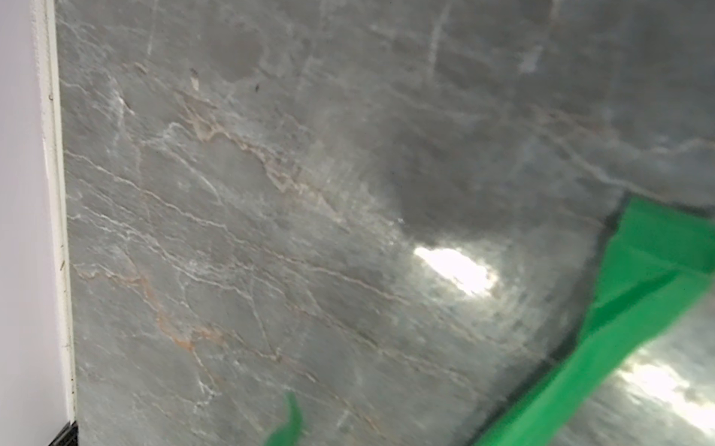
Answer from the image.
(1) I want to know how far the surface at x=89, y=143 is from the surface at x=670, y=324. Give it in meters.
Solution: In the real scene, the surface at x=89, y=143 and the surface at x=670, y=324 are separated by 0.143 m, point to point.
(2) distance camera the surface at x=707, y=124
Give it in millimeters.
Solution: The camera sees the surface at x=707, y=124 at a depth of 85 mm.
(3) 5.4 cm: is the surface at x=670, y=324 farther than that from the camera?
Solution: Yes
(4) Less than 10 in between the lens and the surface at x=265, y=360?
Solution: Yes
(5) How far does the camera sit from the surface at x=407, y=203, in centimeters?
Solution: The estimated depth of the surface at x=407, y=203 from the camera is 11.0 cm.
